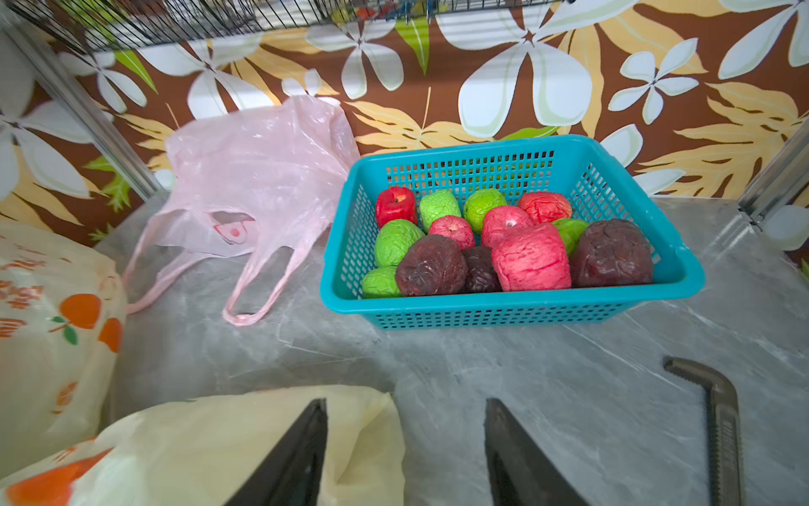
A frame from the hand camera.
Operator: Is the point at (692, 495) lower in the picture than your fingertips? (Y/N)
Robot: Y
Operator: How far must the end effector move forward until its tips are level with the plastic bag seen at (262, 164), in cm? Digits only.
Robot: 38
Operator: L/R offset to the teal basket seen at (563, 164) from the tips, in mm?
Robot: right 235
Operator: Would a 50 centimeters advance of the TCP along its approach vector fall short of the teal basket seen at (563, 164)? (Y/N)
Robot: N
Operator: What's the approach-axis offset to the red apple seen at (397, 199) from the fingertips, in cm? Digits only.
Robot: 35
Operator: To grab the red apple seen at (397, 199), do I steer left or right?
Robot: left
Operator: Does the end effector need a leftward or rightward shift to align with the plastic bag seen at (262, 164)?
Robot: left
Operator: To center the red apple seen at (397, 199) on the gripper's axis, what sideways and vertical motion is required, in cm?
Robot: left 1, down 4
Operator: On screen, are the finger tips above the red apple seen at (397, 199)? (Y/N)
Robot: N
